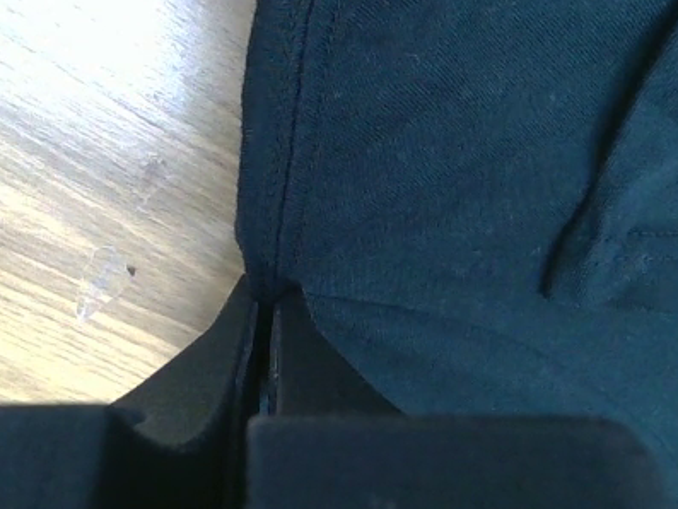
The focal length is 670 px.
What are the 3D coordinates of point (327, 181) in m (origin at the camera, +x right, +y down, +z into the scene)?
(-0.003, -0.018, 0.161)

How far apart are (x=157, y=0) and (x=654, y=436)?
0.195 metres

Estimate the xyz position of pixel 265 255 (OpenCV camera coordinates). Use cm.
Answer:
(-1.7, 0.0, 15.5)

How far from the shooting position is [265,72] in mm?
147

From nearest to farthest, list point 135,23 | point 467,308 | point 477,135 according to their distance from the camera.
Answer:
point 135,23 → point 477,135 → point 467,308

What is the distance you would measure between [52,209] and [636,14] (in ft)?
0.474

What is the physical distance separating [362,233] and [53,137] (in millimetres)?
78

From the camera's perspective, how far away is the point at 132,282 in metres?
0.174

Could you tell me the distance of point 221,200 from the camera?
0.164m

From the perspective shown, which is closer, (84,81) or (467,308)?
(84,81)

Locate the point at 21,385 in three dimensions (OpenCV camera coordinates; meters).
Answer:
(-0.091, 0.038, 0.189)

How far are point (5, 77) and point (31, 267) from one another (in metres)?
0.051

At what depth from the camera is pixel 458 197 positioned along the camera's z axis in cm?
16.6

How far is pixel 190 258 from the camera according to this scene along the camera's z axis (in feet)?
0.563

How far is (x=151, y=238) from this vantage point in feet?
0.550

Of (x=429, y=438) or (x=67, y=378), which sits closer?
(x=429, y=438)

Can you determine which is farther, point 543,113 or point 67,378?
point 67,378

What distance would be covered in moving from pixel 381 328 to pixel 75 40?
105mm

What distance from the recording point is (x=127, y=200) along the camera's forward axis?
162 millimetres

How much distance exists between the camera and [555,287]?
182mm

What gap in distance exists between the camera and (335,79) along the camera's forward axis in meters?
0.148

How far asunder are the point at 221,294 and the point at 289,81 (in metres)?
0.062

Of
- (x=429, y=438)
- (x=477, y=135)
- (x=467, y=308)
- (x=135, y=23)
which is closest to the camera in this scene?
(x=429, y=438)
